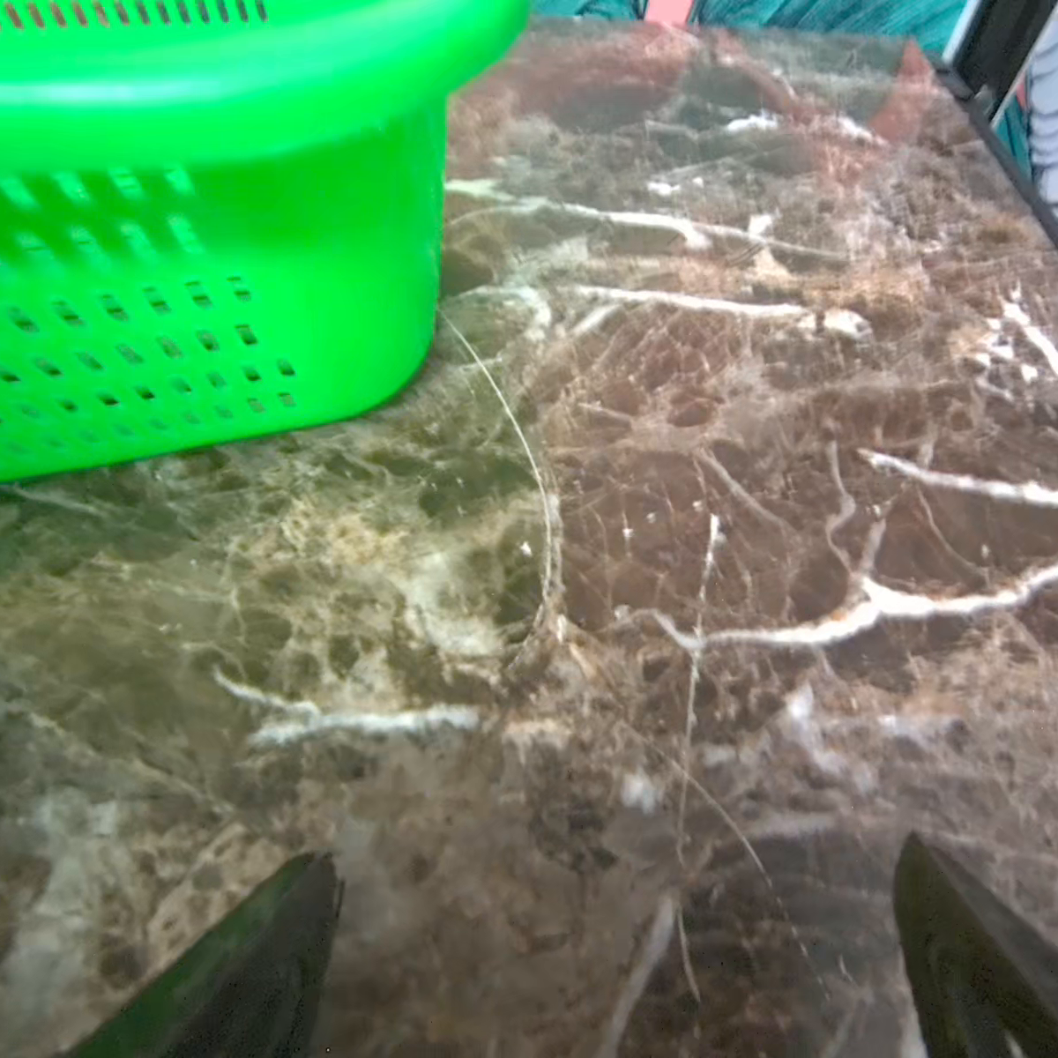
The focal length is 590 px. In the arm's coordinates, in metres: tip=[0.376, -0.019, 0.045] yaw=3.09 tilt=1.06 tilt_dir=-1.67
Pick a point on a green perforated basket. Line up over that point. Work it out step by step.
Green perforated basket: at (106, 211)
Where the gripper would land: (596, 900)
Gap right in the picture ≈ -0.090 m
Gap up in the picture ≈ 0.086 m
Picture right, in the arm's axes = (cos(yaw), sin(yaw)) = (cos(3.09), sin(3.09)) = (-0.999, 0.052)
Picture up, in the arm's axes = (-sin(yaw), cos(yaw)) = (-0.052, -0.999)
Move = gap right × picture right + gap up × picture up = -0.090 × (-0.999, 0.052) + 0.086 × (-0.052, -0.999) = (0.085, -0.091) m
New position = tip + move = (0.376, -0.019) + (0.085, -0.091) = (0.461, -0.110) m
Length of the move = √(0.085² + (-0.091)²) = 0.125 m
Lined up before moving (within 0.02 m)? 0.125 ≥ 0.02, so no
